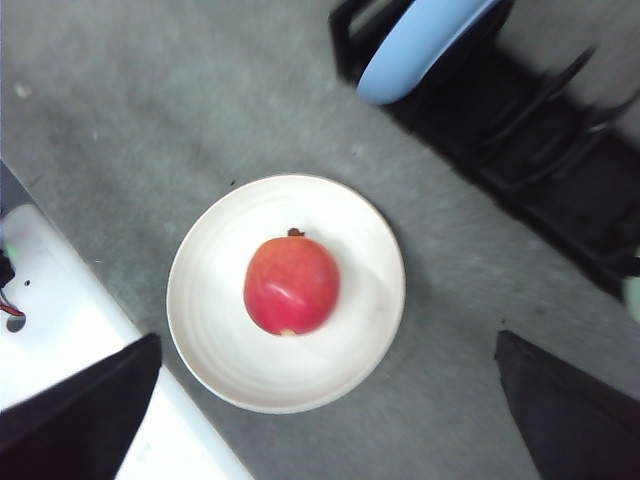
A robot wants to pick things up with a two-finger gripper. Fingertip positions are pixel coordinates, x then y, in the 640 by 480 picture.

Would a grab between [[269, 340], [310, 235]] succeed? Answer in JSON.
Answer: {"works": true}

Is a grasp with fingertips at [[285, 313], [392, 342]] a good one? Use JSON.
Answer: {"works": false, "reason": "finger_hits_object"}

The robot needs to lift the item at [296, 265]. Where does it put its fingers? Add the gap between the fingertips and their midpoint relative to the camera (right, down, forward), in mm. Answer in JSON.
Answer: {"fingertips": [[252, 329], [332, 247]], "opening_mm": 90, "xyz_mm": [-28, 38, 357]}

